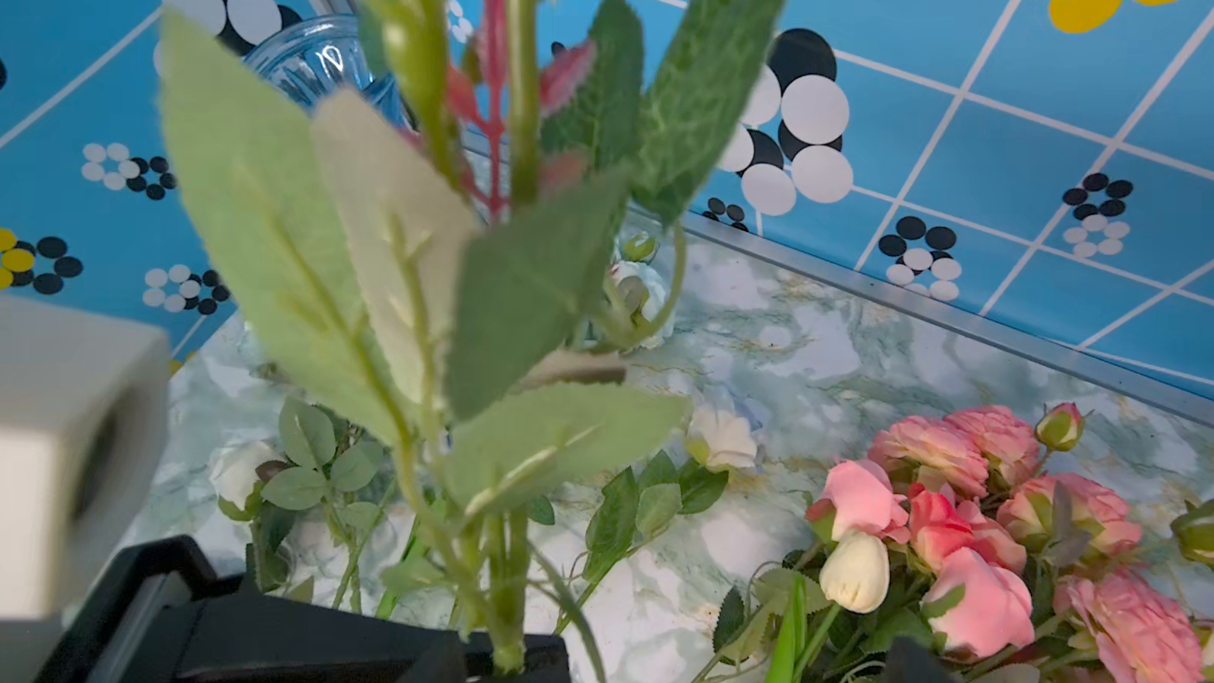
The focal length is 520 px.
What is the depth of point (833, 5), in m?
0.36
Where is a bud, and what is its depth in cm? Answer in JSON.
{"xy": [856, 570], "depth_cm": 31.1}
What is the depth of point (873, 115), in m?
0.40
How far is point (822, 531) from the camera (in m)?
0.34
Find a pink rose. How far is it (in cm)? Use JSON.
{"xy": [984, 622], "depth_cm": 28.4}
